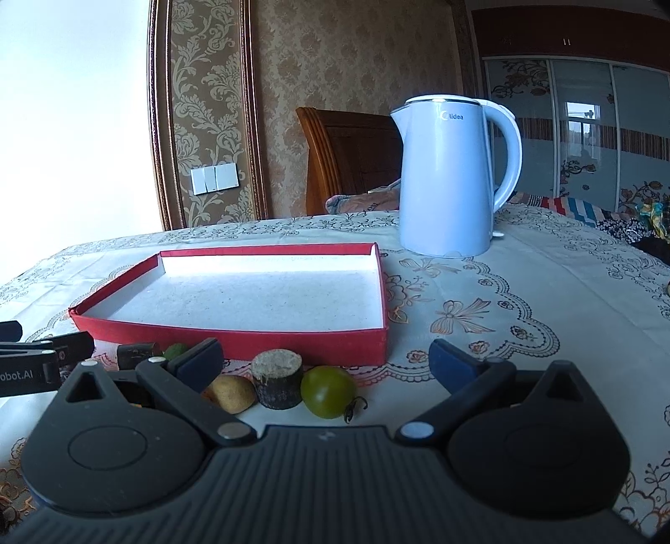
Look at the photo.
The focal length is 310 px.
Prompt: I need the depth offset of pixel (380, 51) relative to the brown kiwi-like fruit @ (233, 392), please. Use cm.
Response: 135.6 centimetres

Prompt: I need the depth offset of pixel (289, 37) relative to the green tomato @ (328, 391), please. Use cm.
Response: 95.1 centimetres

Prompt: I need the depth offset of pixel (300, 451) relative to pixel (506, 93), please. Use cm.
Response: -268.5 centimetres

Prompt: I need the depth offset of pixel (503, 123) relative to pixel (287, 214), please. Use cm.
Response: -95.0 centimetres

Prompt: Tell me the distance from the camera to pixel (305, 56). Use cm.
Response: 120.7 centimetres

